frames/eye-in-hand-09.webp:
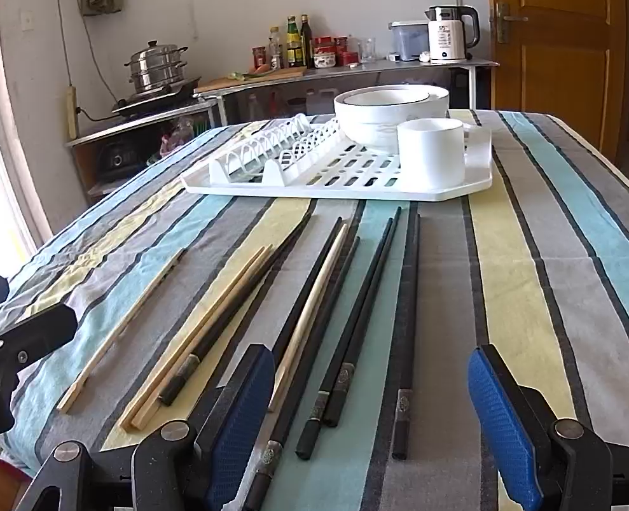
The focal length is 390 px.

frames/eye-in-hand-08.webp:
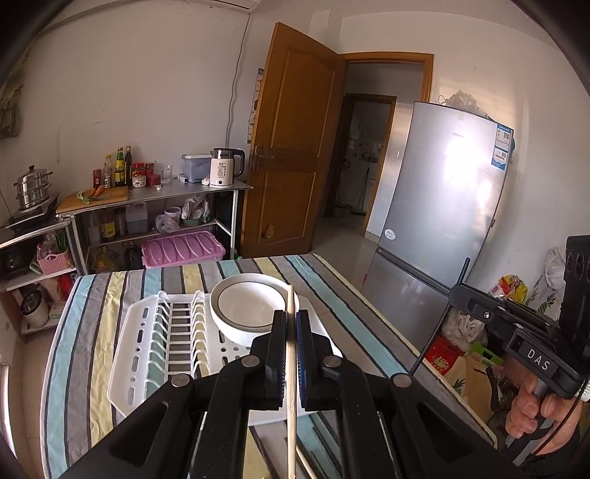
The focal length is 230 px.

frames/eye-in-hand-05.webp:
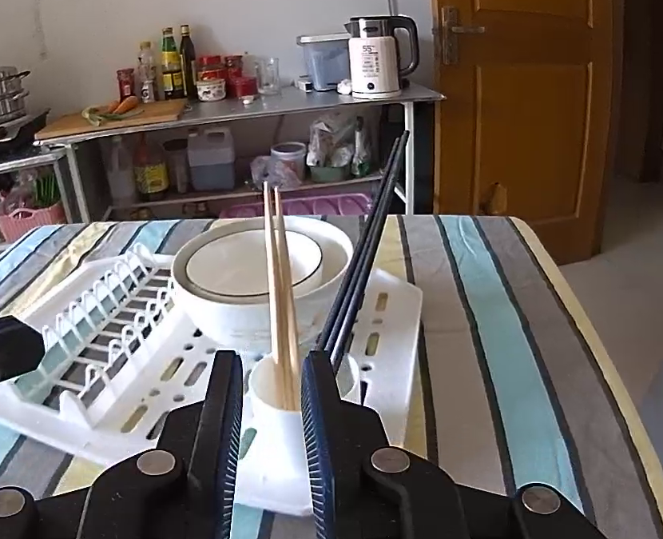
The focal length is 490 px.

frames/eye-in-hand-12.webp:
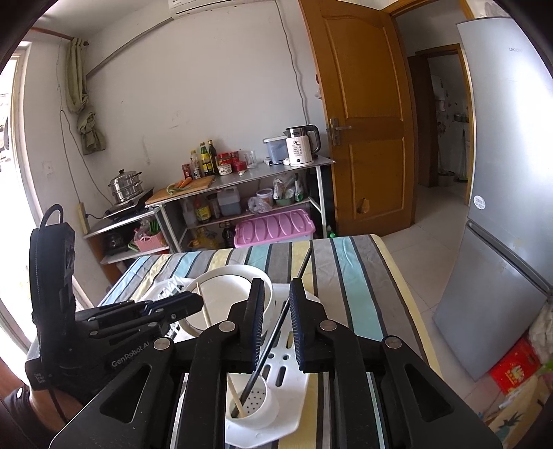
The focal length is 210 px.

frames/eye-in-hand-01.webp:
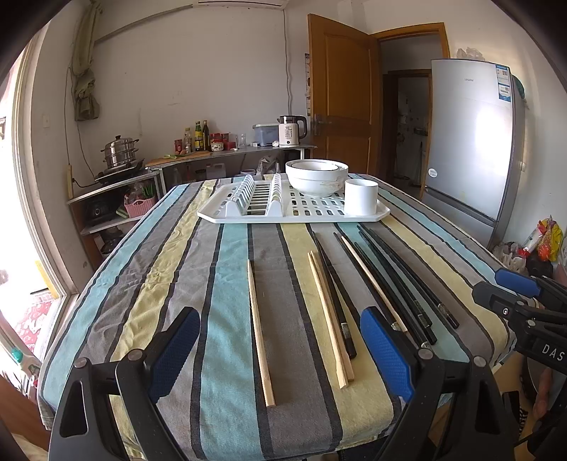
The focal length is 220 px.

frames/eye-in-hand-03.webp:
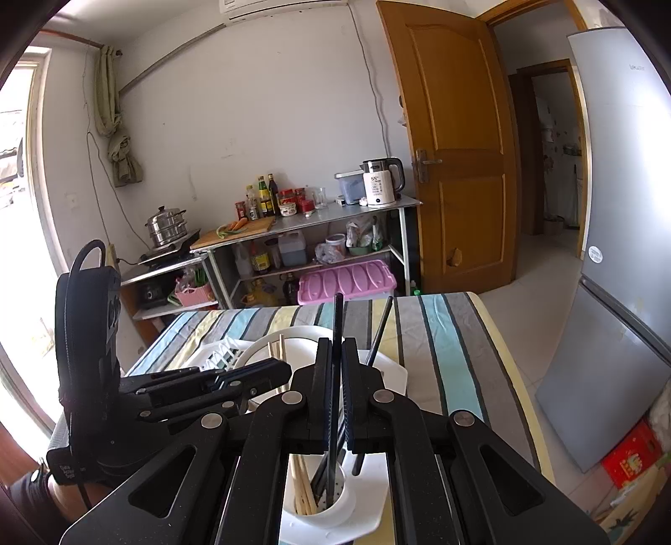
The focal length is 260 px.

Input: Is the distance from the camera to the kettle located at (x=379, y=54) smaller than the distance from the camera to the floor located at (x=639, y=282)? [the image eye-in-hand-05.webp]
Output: Yes.
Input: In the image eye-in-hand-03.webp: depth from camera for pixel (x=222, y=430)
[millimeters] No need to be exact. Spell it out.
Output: Sixty-two millimetres.
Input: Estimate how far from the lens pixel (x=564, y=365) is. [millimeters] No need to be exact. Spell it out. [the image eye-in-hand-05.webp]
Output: Three hundred eighty-eight millimetres.
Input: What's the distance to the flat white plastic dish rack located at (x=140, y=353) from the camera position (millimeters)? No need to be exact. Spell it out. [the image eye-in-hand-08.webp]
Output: Two hundred ninety-eight millimetres.
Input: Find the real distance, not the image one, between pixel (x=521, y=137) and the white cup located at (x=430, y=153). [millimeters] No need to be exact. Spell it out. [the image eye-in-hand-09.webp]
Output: Two hundred seventy-nine millimetres.
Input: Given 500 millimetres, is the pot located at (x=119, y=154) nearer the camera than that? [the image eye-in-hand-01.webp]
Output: No.
